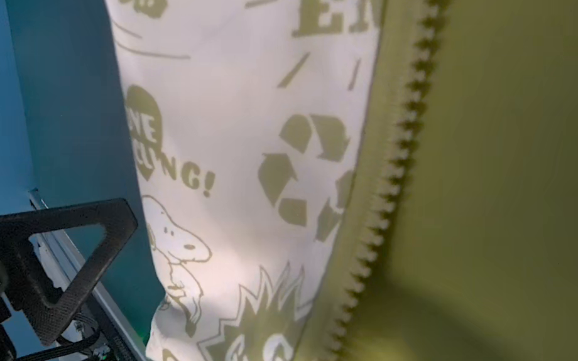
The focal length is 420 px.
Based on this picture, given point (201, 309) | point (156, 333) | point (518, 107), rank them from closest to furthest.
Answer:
point (518, 107) → point (201, 309) → point (156, 333)

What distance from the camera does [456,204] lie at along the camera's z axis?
0.083m

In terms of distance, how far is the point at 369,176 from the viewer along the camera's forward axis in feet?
0.287

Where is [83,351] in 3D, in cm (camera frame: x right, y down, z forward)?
(-15.4, 12.0, 28.6)

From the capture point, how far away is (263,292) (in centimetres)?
11.0

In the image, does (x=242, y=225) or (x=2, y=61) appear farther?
(x=2, y=61)

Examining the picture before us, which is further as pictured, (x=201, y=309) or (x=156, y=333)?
(x=156, y=333)

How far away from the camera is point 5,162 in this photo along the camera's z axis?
1.553ft

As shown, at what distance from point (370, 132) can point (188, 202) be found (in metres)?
0.055

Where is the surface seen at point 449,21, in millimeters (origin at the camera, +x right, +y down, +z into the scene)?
(25, -24, 78)

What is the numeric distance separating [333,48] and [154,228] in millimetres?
76

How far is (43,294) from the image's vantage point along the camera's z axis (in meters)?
0.175

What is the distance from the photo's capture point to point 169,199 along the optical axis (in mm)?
120

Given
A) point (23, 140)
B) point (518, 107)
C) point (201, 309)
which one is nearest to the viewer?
point (518, 107)

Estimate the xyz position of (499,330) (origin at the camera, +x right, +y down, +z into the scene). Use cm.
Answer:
(3.6, 2.5, 8.2)

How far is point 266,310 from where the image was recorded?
0.359ft

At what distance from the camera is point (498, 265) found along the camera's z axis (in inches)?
3.19

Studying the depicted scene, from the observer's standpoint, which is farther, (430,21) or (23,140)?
(23,140)

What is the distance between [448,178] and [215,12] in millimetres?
57

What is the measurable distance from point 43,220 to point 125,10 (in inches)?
4.48

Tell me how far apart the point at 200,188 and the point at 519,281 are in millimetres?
72

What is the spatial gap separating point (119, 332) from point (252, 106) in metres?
0.241

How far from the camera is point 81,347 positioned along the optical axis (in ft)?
0.887
